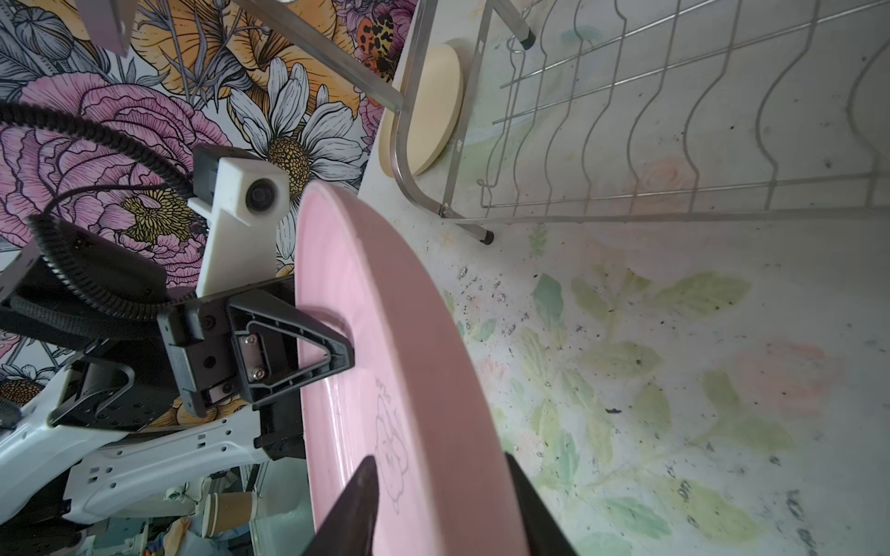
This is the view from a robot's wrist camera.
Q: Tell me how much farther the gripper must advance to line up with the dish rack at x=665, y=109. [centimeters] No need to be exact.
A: Around 23 centimeters to go.
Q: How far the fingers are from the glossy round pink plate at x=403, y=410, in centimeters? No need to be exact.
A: approx 4 centimeters
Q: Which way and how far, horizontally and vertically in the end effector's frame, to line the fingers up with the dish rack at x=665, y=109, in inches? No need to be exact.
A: You'd move 8 inches to the right and 4 inches up.
